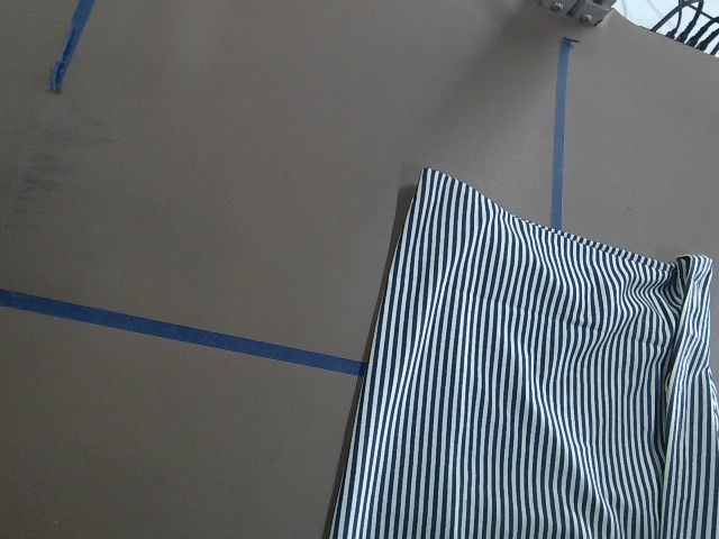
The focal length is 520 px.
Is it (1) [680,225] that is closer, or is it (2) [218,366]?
(2) [218,366]

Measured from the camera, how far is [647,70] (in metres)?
0.520

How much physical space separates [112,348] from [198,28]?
25.0 centimetres

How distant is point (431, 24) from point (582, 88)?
15.5 centimetres

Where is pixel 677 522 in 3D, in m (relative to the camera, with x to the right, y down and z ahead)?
(0.235, 0.185, 0.383)

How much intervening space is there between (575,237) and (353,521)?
0.939 ft

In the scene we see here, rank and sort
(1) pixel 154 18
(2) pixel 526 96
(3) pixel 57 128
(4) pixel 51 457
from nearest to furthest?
(4) pixel 51 457
(3) pixel 57 128
(1) pixel 154 18
(2) pixel 526 96

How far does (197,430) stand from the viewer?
0.326m

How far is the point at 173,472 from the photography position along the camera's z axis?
316mm

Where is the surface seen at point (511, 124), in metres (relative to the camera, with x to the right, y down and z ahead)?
(0.133, -0.130, 0.458)

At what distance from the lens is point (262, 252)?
367 millimetres

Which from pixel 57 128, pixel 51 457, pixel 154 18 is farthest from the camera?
pixel 154 18

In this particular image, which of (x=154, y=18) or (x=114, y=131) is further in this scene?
(x=154, y=18)

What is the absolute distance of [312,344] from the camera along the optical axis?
1.179 ft

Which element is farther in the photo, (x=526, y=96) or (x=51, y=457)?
(x=526, y=96)

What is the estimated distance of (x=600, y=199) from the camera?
1.512 ft

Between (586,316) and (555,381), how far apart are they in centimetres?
6.0

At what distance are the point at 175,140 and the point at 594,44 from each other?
0.407 m

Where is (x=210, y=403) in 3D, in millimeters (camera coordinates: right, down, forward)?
(-95, 83, 332)

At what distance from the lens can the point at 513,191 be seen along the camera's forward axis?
1.446 ft

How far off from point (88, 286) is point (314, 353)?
15.1 cm

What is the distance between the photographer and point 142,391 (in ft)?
1.061

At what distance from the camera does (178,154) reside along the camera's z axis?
0.371m
